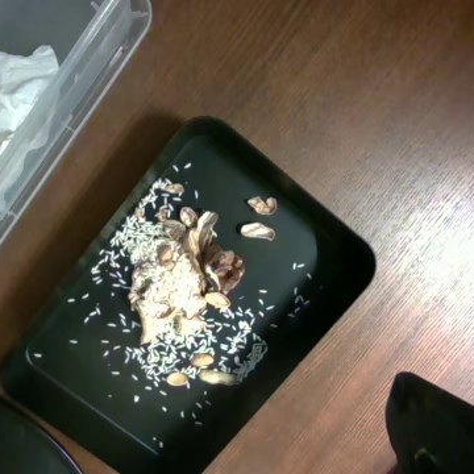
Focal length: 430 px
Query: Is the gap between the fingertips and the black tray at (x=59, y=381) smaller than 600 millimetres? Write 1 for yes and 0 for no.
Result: 1
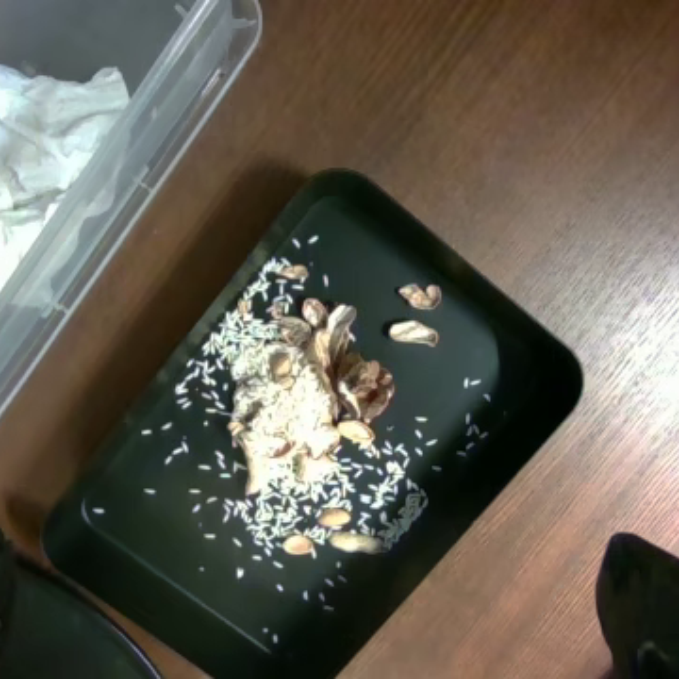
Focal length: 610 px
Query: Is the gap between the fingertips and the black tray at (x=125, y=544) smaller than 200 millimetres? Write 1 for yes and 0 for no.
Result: 0
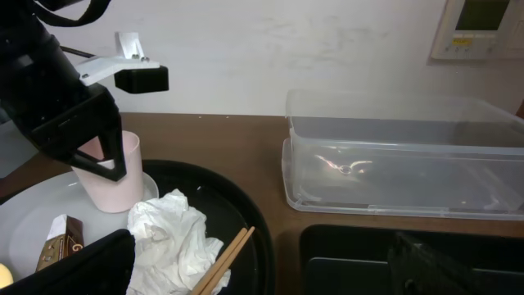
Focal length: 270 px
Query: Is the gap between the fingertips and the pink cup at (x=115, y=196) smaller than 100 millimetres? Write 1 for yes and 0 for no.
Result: 0
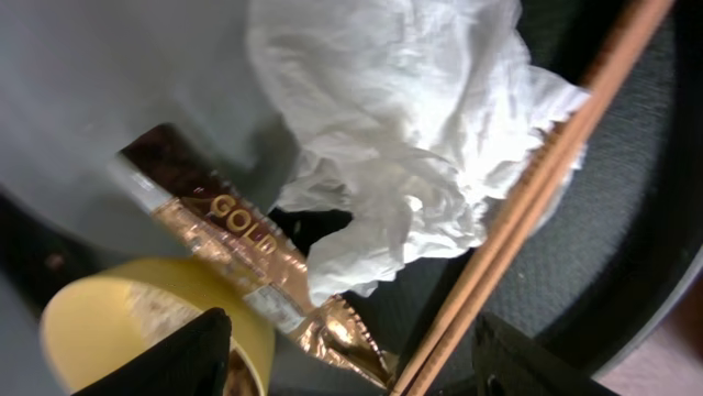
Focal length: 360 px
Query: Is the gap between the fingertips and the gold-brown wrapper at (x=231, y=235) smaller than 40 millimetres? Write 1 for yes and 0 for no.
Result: 0
